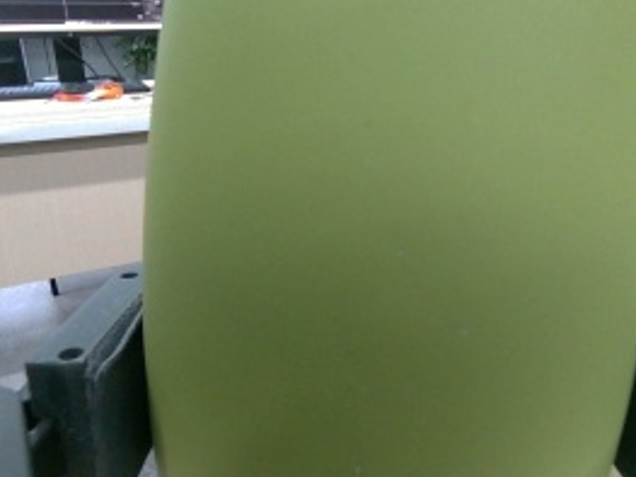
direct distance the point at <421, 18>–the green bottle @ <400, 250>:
2.2 centimetres
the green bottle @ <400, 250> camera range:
5.1 centimetres
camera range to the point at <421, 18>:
4.8 centimetres
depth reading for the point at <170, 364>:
6.6 centimetres
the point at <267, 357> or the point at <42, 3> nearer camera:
the point at <267, 357>
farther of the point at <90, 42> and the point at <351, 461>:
the point at <90, 42>
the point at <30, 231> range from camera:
126.7 centimetres
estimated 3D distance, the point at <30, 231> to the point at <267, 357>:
139.3 centimetres
